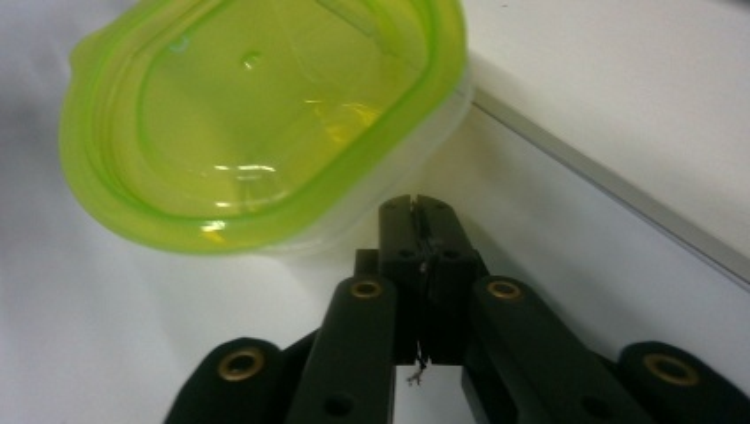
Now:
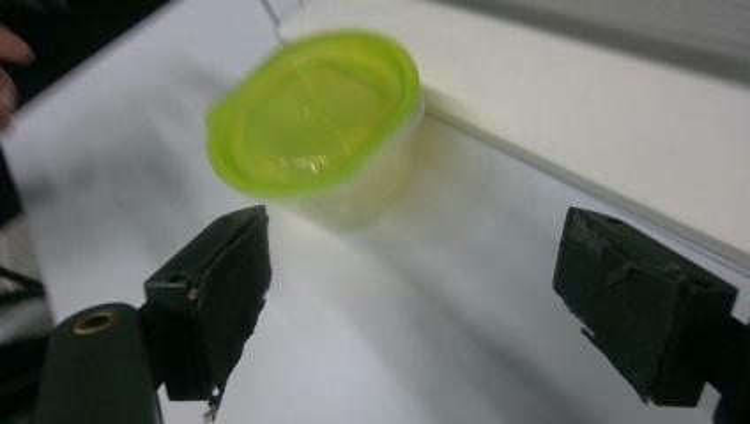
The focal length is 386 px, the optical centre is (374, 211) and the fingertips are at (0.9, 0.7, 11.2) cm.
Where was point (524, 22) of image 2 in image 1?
out of view
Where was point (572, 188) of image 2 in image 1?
[671, 240]
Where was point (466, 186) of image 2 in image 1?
[504, 215]
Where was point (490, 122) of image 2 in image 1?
[557, 118]
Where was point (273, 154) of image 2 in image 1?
[197, 157]
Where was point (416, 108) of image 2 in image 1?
[458, 93]
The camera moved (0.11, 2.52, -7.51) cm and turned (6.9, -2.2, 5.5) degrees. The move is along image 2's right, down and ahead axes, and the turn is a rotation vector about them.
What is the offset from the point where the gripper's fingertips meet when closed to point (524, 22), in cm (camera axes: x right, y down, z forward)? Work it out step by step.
Match in image 1: out of view, so can't triangulate
Estimated depth ≈ 23.2 cm
Right of the camera ≈ 9.1 cm
Down from the camera ≈ -11.5 cm
Offset = (right, down, depth) - fingertips = (9.1, -11.5, 23.2) - (0.9, 0.7, 11.2) = (8.2, -12.2, 12.0) cm
Would the fingertips close on that exact spot? no
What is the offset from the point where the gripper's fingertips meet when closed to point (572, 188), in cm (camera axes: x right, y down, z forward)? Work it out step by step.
Match in image 1: (671, 240)
Lens distortion: small
Corrected for the turn = (671, 240) rotated by (-6.9, 2.2, -5.5) degrees = (703, 258)
Disparity in x = 703 - 572 = 131 px
Pixels from centre = 703 - 374 = 329 px
Depth = (focal length × move right - pixels from centre × move ahead) / disparity = (386 × 0.11 - 329 × (-7.51)) / 131 = (42.46 - (-2470.79)) / 131 = 2513.25 / 131 = 19.2 cm
Right of the camera = (x - centre x) × depth / focal length = (572 - 374) × 19.2 / 386 = 9.8 cm
Down from the camera = (y - centre y) × depth / focal length = (188 - 211) × 19.2 / 386 = -1.1 cm
Offset = (right, down, depth) - fingertips = (9.8, -1.1, 19.2) - (0.9, 0.7, 11.2) = (8.9, -1.8, 8.0) cm
Would the fingertips close on that exact spot? no
